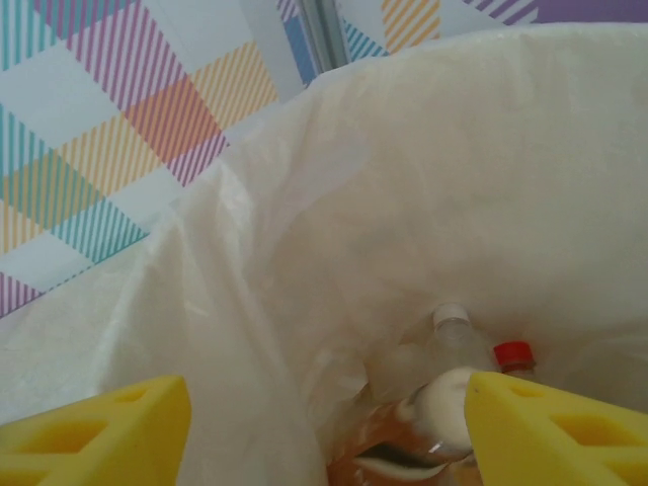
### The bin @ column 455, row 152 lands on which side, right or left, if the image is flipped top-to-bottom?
right

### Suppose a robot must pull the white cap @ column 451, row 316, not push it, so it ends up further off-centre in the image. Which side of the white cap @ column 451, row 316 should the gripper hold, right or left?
right

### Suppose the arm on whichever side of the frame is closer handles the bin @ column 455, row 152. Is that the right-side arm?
yes

